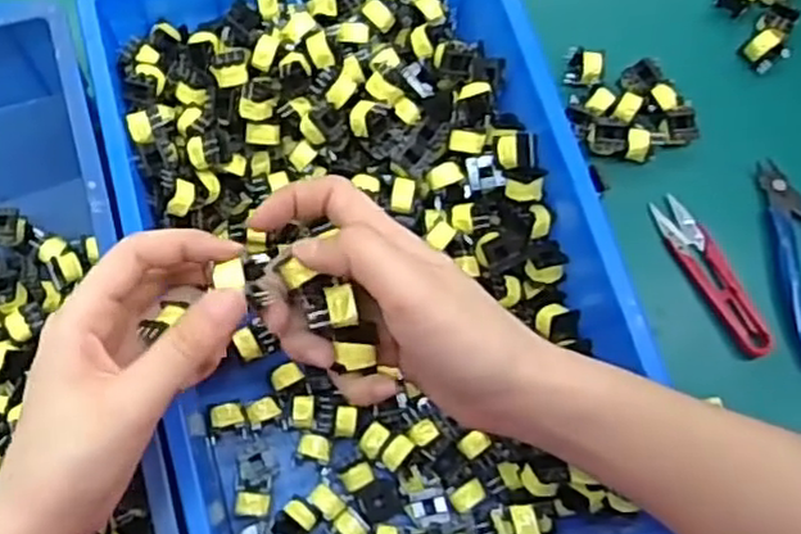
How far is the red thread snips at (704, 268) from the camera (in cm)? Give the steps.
Edges: (665, 197), (770, 353)
Physical span ≈ 11.0 cm
Span in pixels = √((770 - 665)² + (353 - 197)²) = 188 px
Focal length ≈ 830 px
Depth = focal length × physical span / span in pixels = 830 × 11.0 / 188 = 48.6 cm
